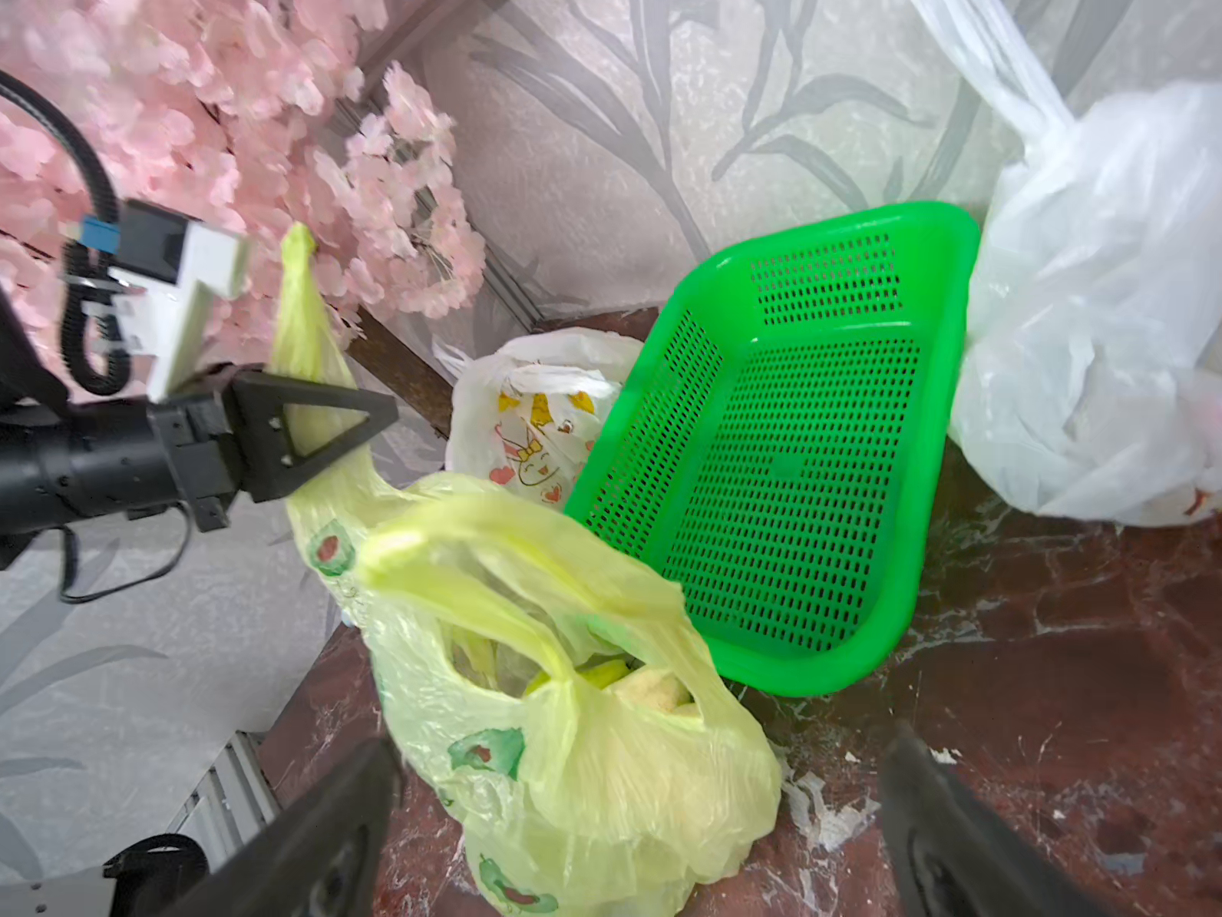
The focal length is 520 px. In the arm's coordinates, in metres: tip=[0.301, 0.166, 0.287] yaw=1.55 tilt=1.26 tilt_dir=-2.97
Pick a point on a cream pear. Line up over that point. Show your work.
Cream pear: at (658, 690)
Where the gripper would land: (909, 902)
Offset right in the image ≈ -0.054 m
Offset up in the image ≈ 0.056 m
Image right, in the arm's axes = (cos(yaw), sin(yaw)) = (cos(1.55), sin(1.55)) = (0.021, 1.000)
Image up, in the arm's axes = (-sin(yaw), cos(yaw)) = (-1.000, 0.021)
Move = offset right × image right + offset up × image up = -0.054 × (0.021, 1.000) + 0.056 × (-1.000, 0.021) = (-0.057, -0.053) m
New position = tip + move = (0.301, 0.166) + (-0.057, -0.053) = (0.244, 0.113) m
Distance to move = √((-0.057)² + (-0.053)²) = 0.078 m
Already lined up (within 0.02 m)? 0.078 ≥ 0.02, so no
